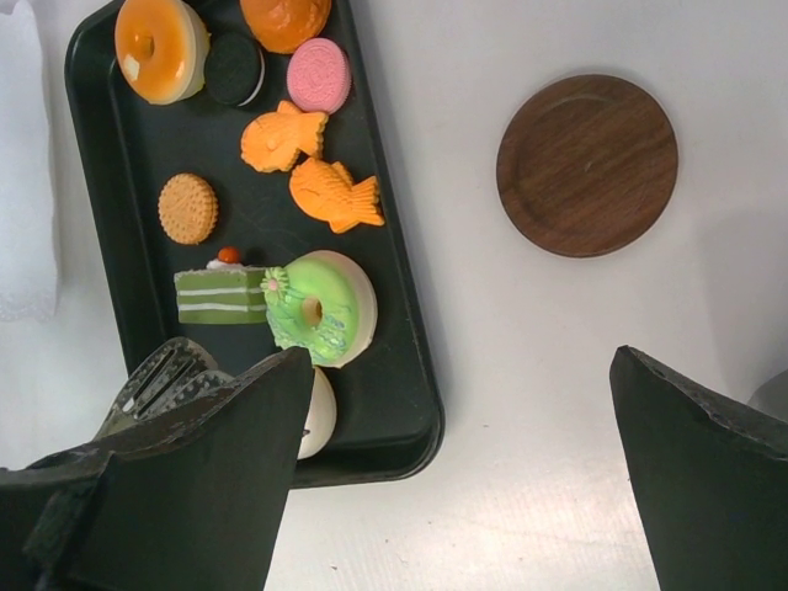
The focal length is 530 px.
Side offset from my fingertips to the green cake slice at (218, 292)? -> left by 152 mm
Distance, please: fingertips to the green doughnut at (319, 296). -> 170 mm
How far to the left or right of where the gripper is pointing is the round wooden coaster at (587, 148)? -> right by 61 mm
How far in front of the end effector tip, along its axis, is the round wooden coaster at (587, 148)? -> 138 mm
